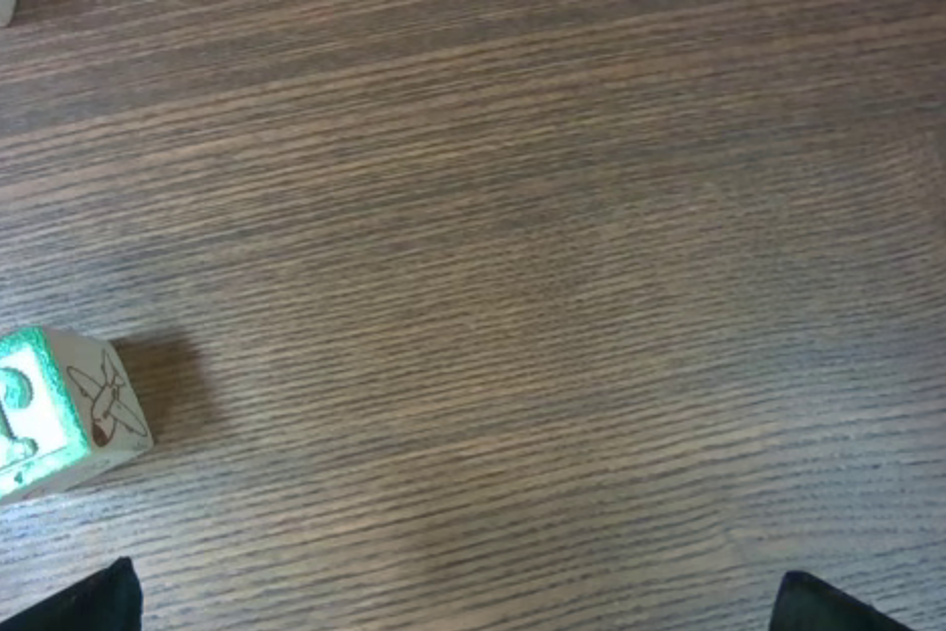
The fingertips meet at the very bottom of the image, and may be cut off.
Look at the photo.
Q1. How far does the hand need to go straight ahead to be even with the green-faced cube?
A1. 44 mm

Q2. Can you see if the green-faced cube is left of the fingertips?
A2. yes

